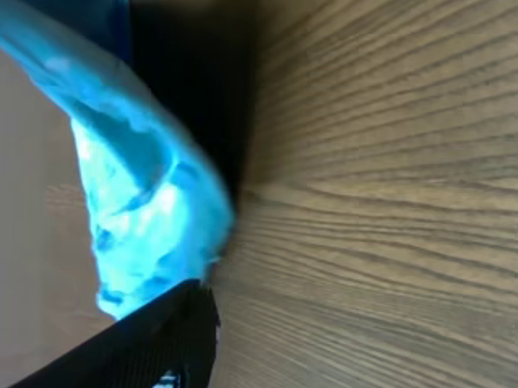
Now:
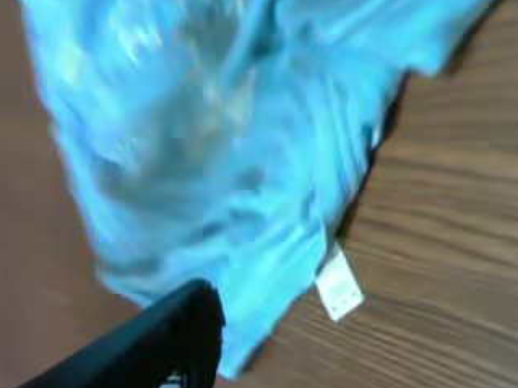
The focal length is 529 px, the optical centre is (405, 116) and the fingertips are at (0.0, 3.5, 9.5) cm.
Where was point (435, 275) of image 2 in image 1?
[412, 296]
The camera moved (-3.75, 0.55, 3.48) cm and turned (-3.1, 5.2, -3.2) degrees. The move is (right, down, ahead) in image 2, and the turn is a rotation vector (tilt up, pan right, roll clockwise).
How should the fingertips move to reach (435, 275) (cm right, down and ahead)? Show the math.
Match in image 1: (412, 296)
Lens distortion: small
Corrected for the turn = (412, 296) rotated by (3.1, -5.2, 3.2) degrees = (355, 264)
Parallax in x = 355 - 435 = -80 px
Pixels from centre = 355 - 405 = -50 px
Depth = (focal length · move right - pixels from centre · move ahead) / parallax = (529 · (-3.75) - (-50) · 3.48) / (-80) = (-1983.75 - (-174)) / (-80) = -1809.75 / (-80) = 22.6 cm
Right of the camera = (x - centre x) · depth / focal length = (435 - 405) · 22.6 / 529 = 1.3 cm
Down from the camera = (y - centre y) · depth / focal length = (275 - 116) · 22.6 / 529 = 6.8 cm
Offset = (right, down, depth) - fingertips = (1.3, 6.8, 22.6) - (0.0, 3.5, 9.5) = (1.3, 3.3, 13.1) cm
Would the fingertips close on that exact spot? no
